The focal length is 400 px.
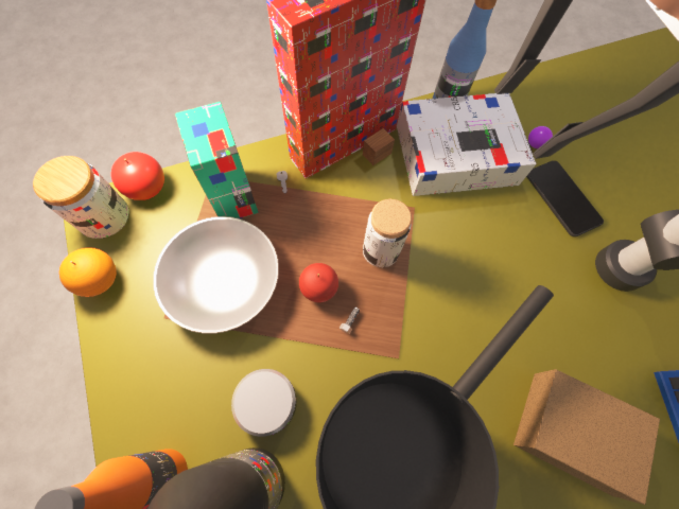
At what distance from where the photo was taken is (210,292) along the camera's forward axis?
61.7cm

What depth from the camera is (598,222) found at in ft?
2.228

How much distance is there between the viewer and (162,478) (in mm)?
449

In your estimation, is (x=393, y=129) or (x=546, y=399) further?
(x=393, y=129)

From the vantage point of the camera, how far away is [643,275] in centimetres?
61.5

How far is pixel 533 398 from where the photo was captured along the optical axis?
1.827 ft

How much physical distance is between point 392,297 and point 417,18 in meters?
0.396

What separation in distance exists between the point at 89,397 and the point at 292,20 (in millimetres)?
559

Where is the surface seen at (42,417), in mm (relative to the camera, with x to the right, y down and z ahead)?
(-887, 487, 1193)

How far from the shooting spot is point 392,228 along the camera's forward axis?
0.532 metres

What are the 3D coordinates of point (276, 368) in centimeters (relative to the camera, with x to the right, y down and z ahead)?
(-9.2, 16.6, 58.1)

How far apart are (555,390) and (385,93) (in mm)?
496

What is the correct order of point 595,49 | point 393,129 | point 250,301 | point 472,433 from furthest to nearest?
point 595,49, point 393,129, point 250,301, point 472,433

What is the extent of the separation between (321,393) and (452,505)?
21.9cm

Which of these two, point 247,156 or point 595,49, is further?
point 595,49

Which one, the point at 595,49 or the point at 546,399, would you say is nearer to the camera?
the point at 546,399

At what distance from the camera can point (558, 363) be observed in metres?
0.595

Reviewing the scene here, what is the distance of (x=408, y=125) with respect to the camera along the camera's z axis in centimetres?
67.6

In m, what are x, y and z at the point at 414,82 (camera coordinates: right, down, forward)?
(0.326, -0.752, 1.741)

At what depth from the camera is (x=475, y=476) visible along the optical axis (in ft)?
1.591

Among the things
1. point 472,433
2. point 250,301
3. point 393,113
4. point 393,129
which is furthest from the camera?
point 393,129

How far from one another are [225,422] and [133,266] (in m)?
0.286

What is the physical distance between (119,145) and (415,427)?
61.46 inches
